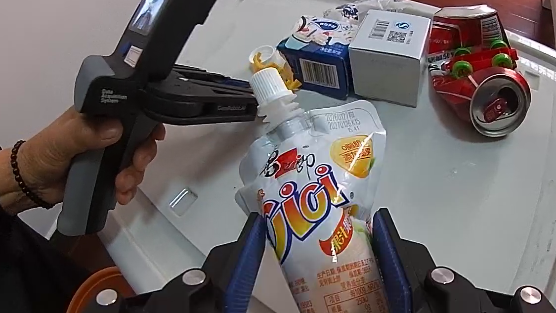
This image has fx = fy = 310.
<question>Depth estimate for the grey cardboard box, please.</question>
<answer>Around 23.6 cm.</answer>
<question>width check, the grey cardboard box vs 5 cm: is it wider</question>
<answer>Yep</answer>
